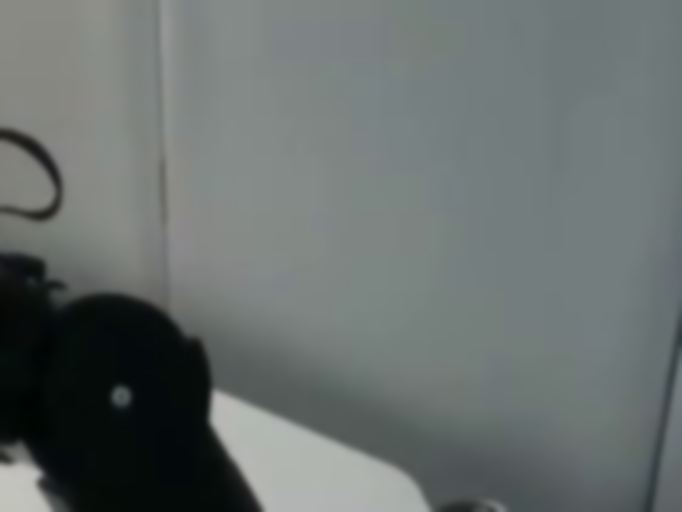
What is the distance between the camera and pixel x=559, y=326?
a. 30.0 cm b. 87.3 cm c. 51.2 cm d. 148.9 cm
b
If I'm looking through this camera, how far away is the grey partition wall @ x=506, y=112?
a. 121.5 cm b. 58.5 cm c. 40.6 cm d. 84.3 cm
d
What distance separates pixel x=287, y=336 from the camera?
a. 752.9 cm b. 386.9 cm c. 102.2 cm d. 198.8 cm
c
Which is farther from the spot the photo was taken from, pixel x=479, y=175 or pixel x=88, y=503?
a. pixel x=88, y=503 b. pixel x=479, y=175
b
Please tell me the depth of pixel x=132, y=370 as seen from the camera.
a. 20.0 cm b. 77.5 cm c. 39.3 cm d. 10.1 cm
c
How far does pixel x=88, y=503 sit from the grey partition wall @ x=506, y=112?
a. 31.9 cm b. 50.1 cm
b
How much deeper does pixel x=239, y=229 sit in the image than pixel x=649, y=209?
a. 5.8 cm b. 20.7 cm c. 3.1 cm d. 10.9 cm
b
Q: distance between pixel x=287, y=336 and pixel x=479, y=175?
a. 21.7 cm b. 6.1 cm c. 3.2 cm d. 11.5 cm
a
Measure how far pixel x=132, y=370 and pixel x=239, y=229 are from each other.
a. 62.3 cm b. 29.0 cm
a
